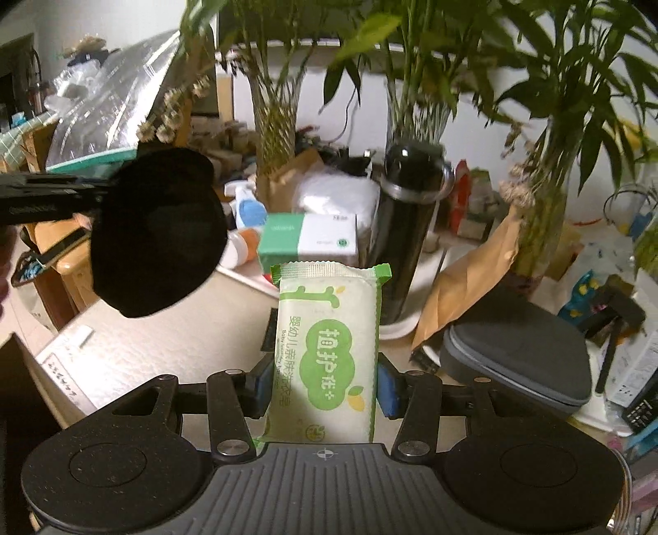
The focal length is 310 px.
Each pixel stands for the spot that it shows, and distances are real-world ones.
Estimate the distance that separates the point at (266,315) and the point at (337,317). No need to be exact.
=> 32 centimetres
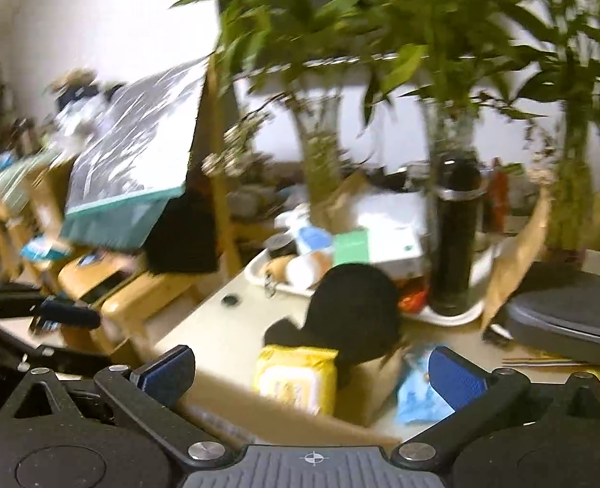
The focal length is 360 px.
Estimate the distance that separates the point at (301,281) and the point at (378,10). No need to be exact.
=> 46 centimetres
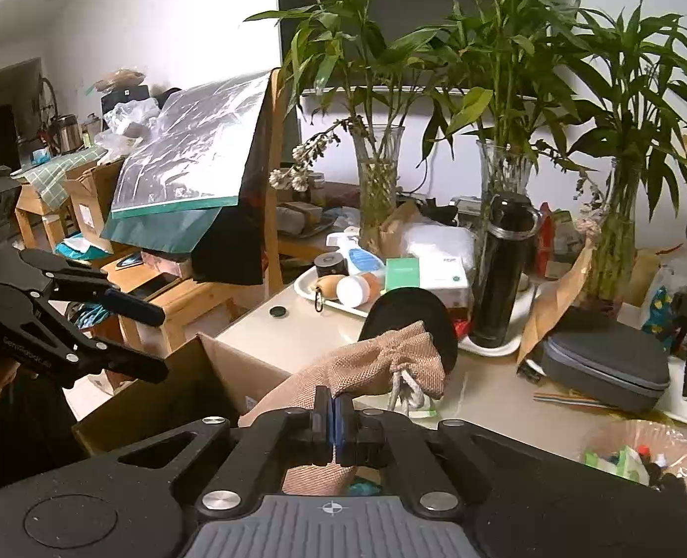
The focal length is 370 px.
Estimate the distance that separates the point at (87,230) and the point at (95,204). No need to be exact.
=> 21 centimetres
